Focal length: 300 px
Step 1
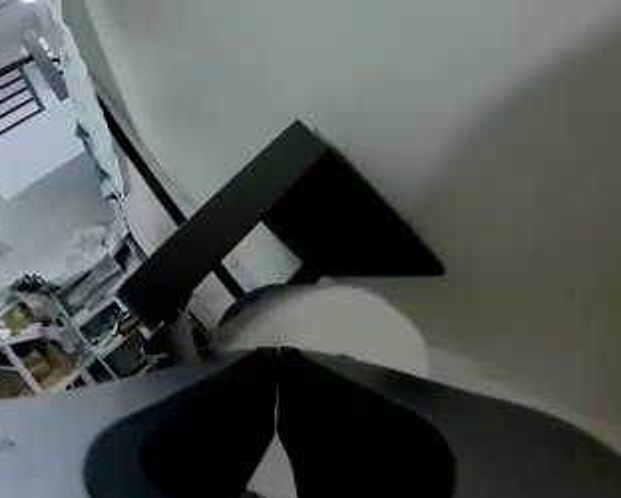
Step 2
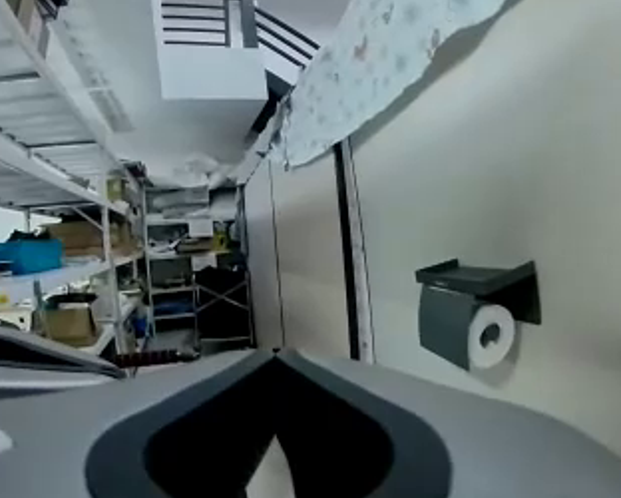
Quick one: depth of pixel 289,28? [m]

2.86

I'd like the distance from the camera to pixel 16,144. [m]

1.34

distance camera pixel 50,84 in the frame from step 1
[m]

2.06

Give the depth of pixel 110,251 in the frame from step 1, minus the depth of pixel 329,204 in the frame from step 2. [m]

1.60

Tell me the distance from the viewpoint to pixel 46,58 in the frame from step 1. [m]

2.01

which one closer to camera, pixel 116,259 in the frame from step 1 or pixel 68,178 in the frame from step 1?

pixel 68,178 in the frame from step 1

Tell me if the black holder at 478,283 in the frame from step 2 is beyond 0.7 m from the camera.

Nope

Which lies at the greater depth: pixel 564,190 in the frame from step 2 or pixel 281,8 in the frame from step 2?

pixel 281,8 in the frame from step 2

